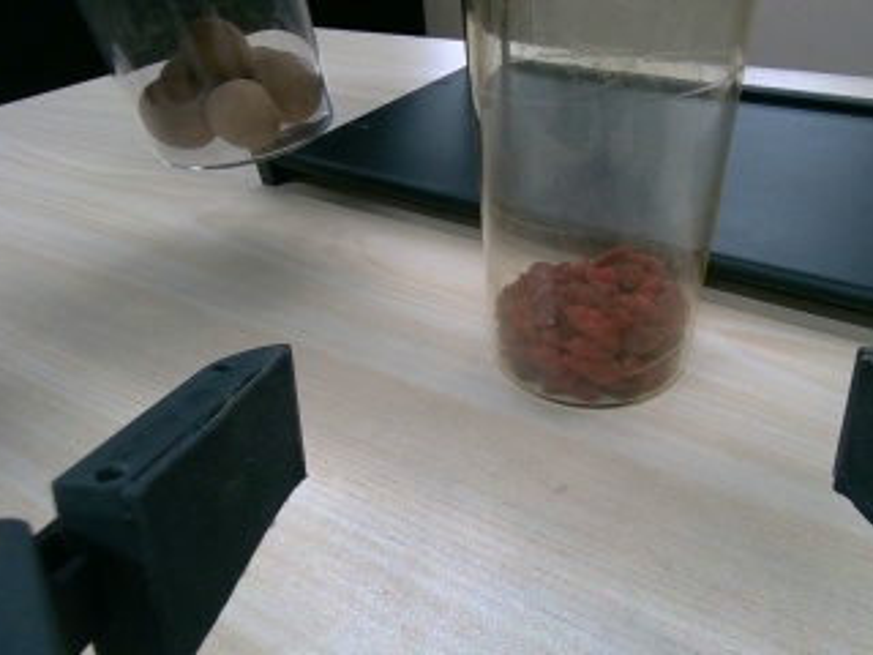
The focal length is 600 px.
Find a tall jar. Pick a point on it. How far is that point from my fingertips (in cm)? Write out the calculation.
Where the fingertips would meet: pixel (559, 362), depth ≈ 11.2 cm
Tall jar: pixel (601, 206), depth ≈ 14.0 cm
Forward = object depth − fingertip depth = 14.0 − 11.2 = 2.8 cm
Right of the fingertips ≈ 1.2 cm
Down from the fingertips ≈ -3.5 cm
Straight-line distance = √(forward² + right² + down²) = √(2.8² + 1.2² + (-3.5)²) = 4.6 cm
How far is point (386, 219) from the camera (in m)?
0.27
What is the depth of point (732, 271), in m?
0.21
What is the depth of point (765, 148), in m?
0.30
